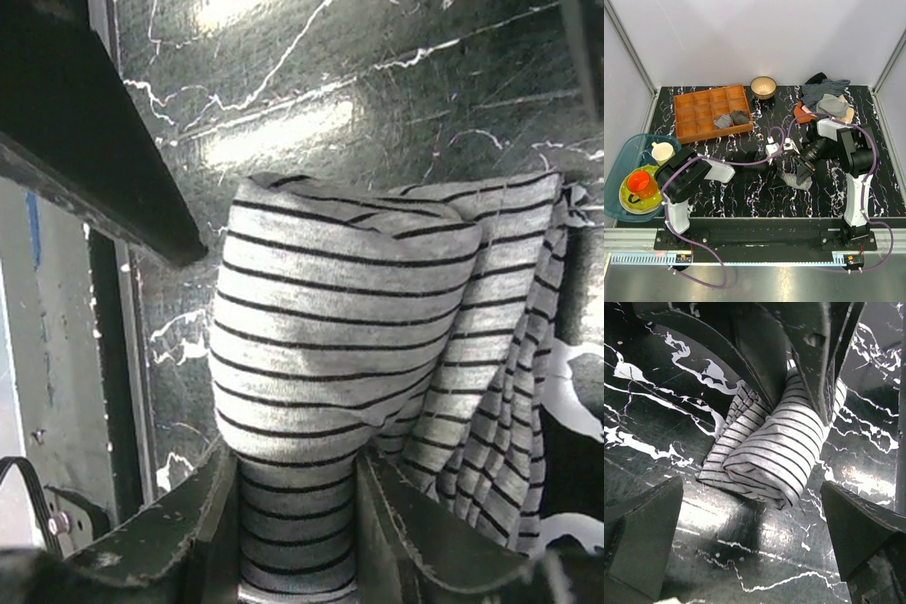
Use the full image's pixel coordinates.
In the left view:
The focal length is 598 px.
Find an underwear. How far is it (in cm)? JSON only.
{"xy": [349, 322], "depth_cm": 11.1}
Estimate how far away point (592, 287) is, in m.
0.121
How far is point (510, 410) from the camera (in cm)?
12.9
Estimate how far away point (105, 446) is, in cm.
30.0
